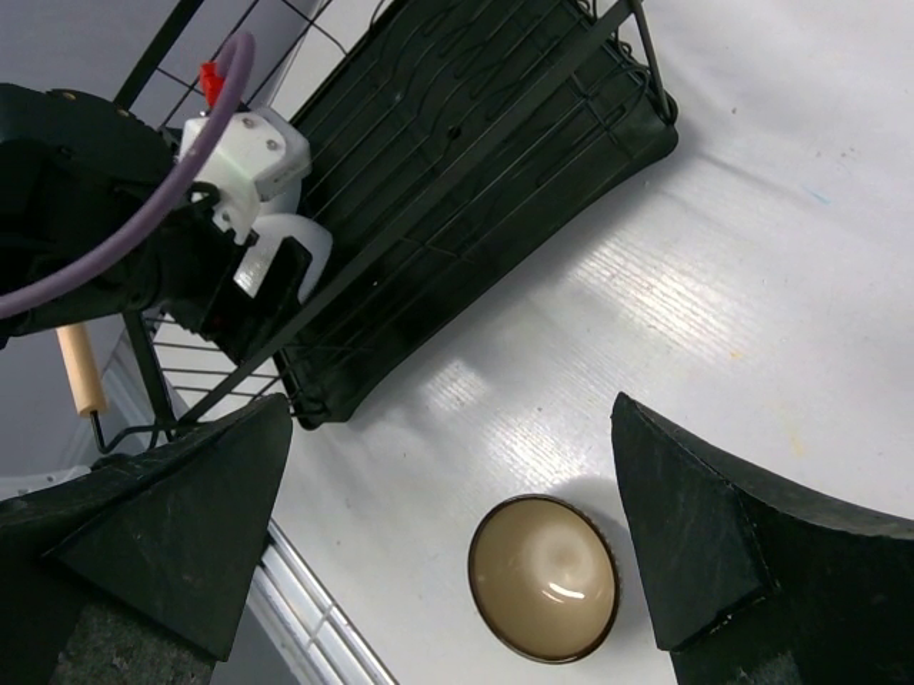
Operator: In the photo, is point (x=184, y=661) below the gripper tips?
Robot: Yes.
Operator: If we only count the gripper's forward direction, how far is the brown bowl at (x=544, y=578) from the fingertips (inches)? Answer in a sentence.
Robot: The forward offset of the brown bowl at (x=544, y=578) from the gripper's fingertips along the gripper's pointing direction is 2.1 in.
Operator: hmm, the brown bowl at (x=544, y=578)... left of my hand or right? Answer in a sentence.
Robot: To reach the brown bowl at (x=544, y=578), the hand has to go right.
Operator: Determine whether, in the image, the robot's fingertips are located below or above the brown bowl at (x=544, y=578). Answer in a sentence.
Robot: In the image, the robot's fingertips are above the brown bowl at (x=544, y=578).
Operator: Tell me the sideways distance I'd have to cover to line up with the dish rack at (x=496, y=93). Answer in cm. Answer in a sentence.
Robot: Seen from the wrist camera, the dish rack at (x=496, y=93) is offset from the fingertips by 2.6 cm to the right.
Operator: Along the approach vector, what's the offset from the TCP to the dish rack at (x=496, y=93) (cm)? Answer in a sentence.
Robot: The axial distance from the jaws to the dish rack at (x=496, y=93) is 39.8 cm.
